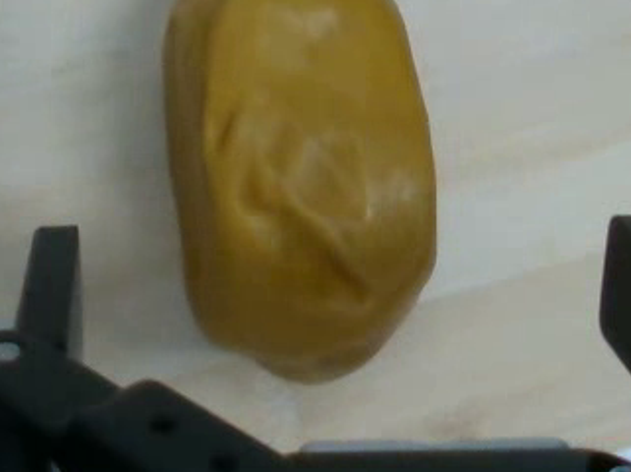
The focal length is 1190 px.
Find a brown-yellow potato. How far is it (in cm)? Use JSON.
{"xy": [305, 150], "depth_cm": 20.4}
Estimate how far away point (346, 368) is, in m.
0.222
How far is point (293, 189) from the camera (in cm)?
20.2
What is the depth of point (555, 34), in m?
0.254
